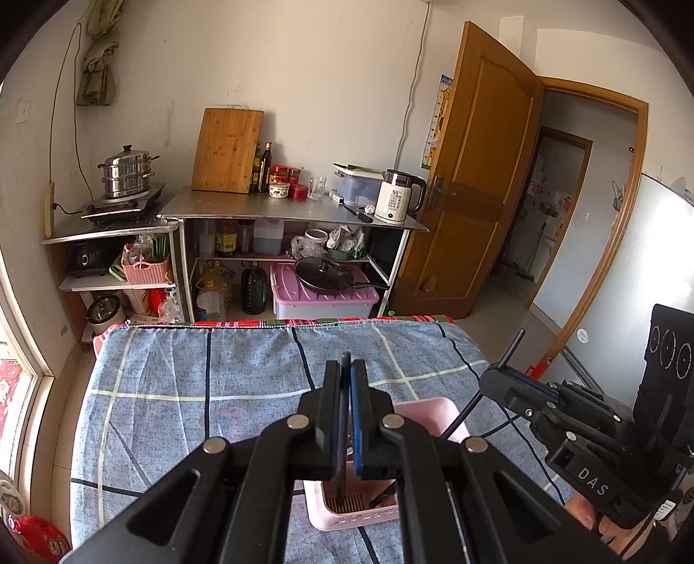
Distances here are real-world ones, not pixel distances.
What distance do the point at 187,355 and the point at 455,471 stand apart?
439mm

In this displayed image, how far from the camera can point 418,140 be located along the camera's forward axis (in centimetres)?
147.9

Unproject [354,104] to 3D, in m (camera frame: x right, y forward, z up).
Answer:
(0.041, 1.251, 0.975)

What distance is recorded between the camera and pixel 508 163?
134.1cm

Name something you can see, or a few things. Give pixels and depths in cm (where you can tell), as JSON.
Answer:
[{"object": "utensil holder", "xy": [354, 515], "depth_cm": 16.4}, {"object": "chopstick", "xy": [344, 436]}, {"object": "steamer pot", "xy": [127, 172], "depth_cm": 76.9}, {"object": "blue checked cloth", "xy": [193, 378], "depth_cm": 34.8}, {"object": "metal shelf", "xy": [294, 212], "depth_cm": 111.0}, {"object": "white kettle", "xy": [397, 196], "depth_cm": 114.2}]

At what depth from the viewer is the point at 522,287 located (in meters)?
3.04

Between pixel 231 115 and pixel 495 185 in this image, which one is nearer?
pixel 231 115

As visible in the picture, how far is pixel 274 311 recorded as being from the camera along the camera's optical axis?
139.8 cm

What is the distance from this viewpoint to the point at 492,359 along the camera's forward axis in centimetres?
164.7

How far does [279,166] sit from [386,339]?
1126 millimetres

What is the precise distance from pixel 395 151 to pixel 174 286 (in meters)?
1.39

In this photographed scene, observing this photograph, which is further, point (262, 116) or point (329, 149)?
point (329, 149)

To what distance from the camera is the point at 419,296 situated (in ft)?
5.52

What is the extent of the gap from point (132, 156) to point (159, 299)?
0.74 m

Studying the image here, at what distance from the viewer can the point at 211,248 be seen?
1.26 meters

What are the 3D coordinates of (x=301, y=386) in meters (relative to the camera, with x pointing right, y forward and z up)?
(-0.070, 0.390, -0.160)

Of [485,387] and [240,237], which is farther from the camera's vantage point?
[240,237]

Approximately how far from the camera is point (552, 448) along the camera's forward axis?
0.265 ft
